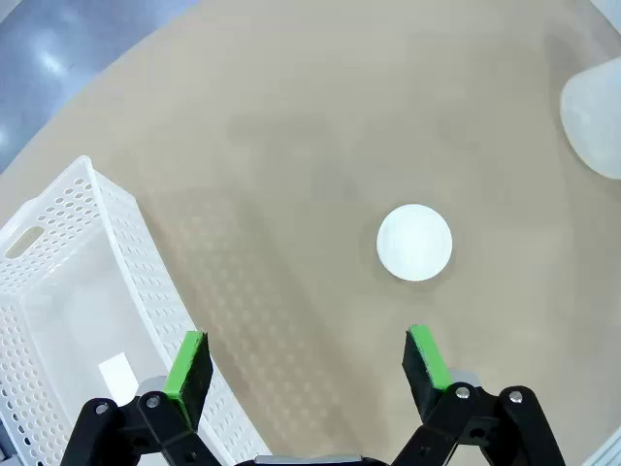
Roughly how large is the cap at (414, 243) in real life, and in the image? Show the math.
Real size: about 5.4 cm
Edges: (414, 204), (414, 281)
Size in the image = 281 - 204 = 77 px
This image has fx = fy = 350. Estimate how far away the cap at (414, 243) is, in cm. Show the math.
Depth = focal length * real size / size in the image = 350 * 5.4 / 77 = 24.5 cm
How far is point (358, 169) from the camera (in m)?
0.257
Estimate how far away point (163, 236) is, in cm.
26.6
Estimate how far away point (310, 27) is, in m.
0.278
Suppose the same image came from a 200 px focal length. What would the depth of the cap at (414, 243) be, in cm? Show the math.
Depth = focal length * real size / size in the image = 200 * 5.4 / 77 = 14.0 cm
